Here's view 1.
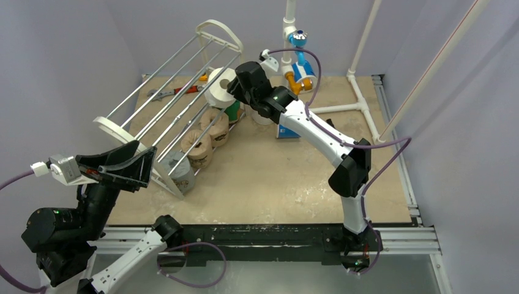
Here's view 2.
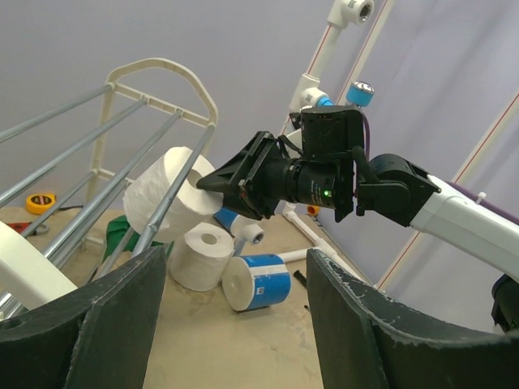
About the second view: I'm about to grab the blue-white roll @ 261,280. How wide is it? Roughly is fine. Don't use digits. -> Fifteen centimetres.
